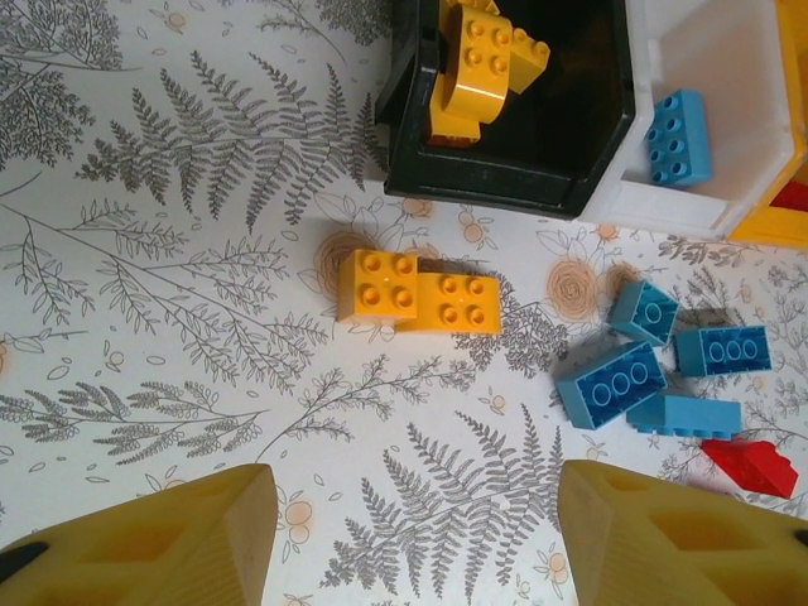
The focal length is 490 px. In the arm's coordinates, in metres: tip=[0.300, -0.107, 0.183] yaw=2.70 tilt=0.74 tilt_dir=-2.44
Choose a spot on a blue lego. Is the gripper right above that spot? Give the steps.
Blue lego: at (619, 381)
Where the gripper would land: (298, 436)
Offset right in the image ≈ 0.190 m
Offset up in the image ≈ 0.028 m
Image right, in the arm's axes = (cos(yaw), sin(yaw)) = (cos(2.70), sin(2.70)) = (-0.904, 0.427)
Image up, in the arm's axes = (-sin(yaw), cos(yaw)) = (-0.427, -0.904)
Move = offset right × image right + offset up × image up = 0.190 × (-0.904, 0.427) + 0.028 × (-0.427, -0.904) = (-0.184, 0.056) m
Goal = tip + move = (0.300, -0.107) + (-0.184, 0.056) = (0.116, -0.051) m
Length of the move = √((-0.184)² + 0.056²) = 0.192 m
Lined up (within 0.02 m)? 0.192 ≥ 0.02, so no
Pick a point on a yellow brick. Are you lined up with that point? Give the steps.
Yellow brick: at (528, 53)
Where the gripper would land: (298, 436)
Offset right in the image ≈ 0.123 m
Offset up in the image ≈ 0.223 m
Image right, in the arm's axes = (cos(yaw), sin(yaw)) = (cos(2.70), sin(2.70)) = (-0.904, 0.427)
Image up, in the arm's axes = (-sin(yaw), cos(yaw)) = (-0.427, -0.904)
Move = offset right × image right + offset up × image up = 0.123 × (-0.904, 0.427) + 0.223 × (-0.427, -0.904) = (-0.206, -0.149) m
Goal = tip + move = (0.300, -0.107) + (-0.206, -0.149) = (0.094, -0.256) m
Length of the move = √((-0.206)² + (-0.149)²) = 0.254 m
Lined up (within 0.02 m)? 0.254 ≥ 0.02, so no
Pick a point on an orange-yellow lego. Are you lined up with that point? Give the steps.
Orange-yellow lego: at (376, 291)
Where the gripper would land: (298, 436)
Offset right in the image ≈ 0.028 m
Offset up in the image ≈ 0.067 m
Image right, in the arm's axes = (cos(yaw), sin(yaw)) = (cos(2.70), sin(2.70)) = (-0.904, 0.427)
Image up, in the arm's axes = (-sin(yaw), cos(yaw)) = (-0.427, -0.904)
Move = offset right × image right + offset up × image up = 0.028 × (-0.904, 0.427) + 0.067 × (-0.427, -0.904) = (-0.054, -0.049) m
Goal = tip + move = (0.300, -0.107) + (-0.054, -0.049) = (0.246, -0.156) m
Length of the move = √((-0.054)² + (-0.049)²) = 0.073 m
Lined up (within 0.02 m)? 0.073 ≥ 0.02, so no
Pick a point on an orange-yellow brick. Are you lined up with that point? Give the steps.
Orange-yellow brick: at (481, 37)
Where the gripper would land: (298, 436)
Offset right in the image ≈ 0.085 m
Offset up in the image ≈ 0.214 m
Image right, in the arm's axes = (cos(yaw), sin(yaw)) = (cos(2.70), sin(2.70)) = (-0.904, 0.427)
Image up, in the arm's axes = (-sin(yaw), cos(yaw)) = (-0.427, -0.904)
Move = offset right × image right + offset up × image up = 0.085 × (-0.904, 0.427) + 0.214 × (-0.427, -0.904) = (-0.168, -0.157) m
Goal = tip + move = (0.300, -0.107) + (-0.168, -0.157) = (0.132, -0.264) m
Length of the move = √((-0.168)² + (-0.157)²) = 0.230 m
Lined up (within 0.02 m)? 0.230 ≥ 0.02, so no
